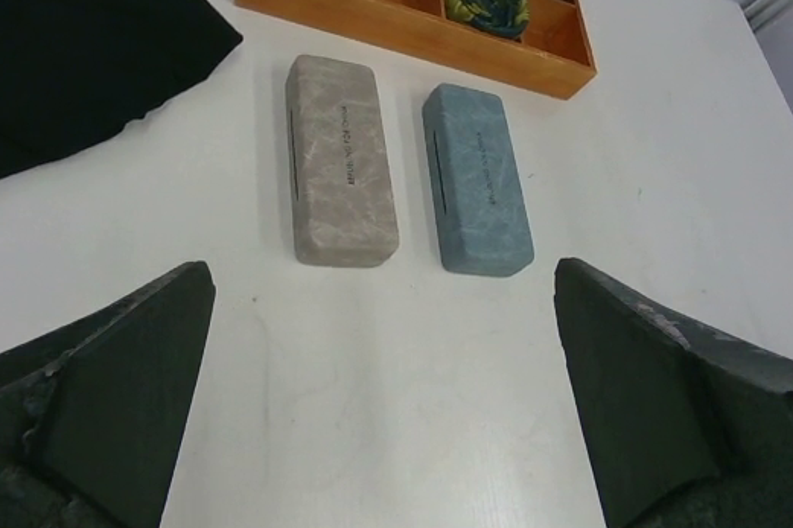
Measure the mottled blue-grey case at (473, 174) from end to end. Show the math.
Actual size ≈ 16.0 cm
Endpoints: (459, 87), (491, 275)
Size in pixels = √((491 − 459)² + (275 − 87)²) = 191 px
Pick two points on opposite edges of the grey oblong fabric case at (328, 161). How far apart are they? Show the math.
Actual size ≈ 6.9 cm
Endpoints: (293, 163), (387, 158)
Size in pixels = √((387 − 293)² + (163 − 158)²) = 94 px
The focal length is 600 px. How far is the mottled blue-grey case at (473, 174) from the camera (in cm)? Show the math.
Distance = focal length × actual size / size in pixels = 600 × 16.0 / 191 = 50.3 cm
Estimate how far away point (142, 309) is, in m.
0.107
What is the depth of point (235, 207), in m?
0.404
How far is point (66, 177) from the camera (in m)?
0.364
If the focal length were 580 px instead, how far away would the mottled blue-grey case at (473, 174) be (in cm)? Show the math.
Distance = focal length × actual size / size in pixels = 580 × 16.0 / 191 = 48.6 cm
